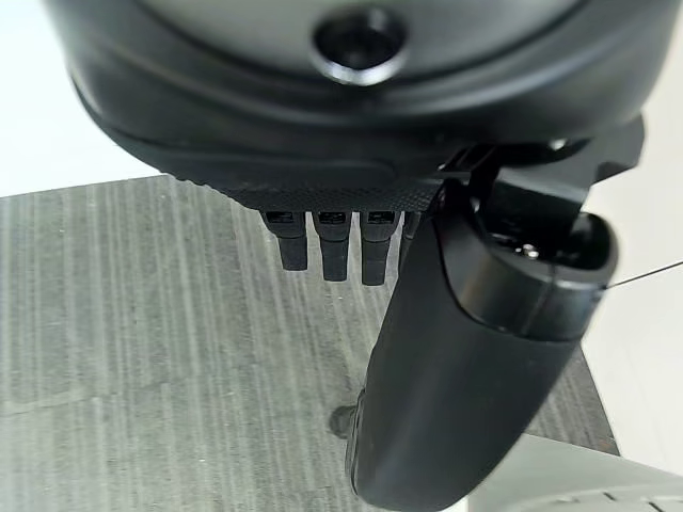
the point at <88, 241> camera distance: 0.566 metres
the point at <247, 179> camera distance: 0.065 metres
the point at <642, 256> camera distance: 0.494 metres
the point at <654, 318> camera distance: 0.495 metres
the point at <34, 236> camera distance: 0.559 metres
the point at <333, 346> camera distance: 0.566 metres
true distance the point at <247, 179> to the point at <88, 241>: 0.672 metres
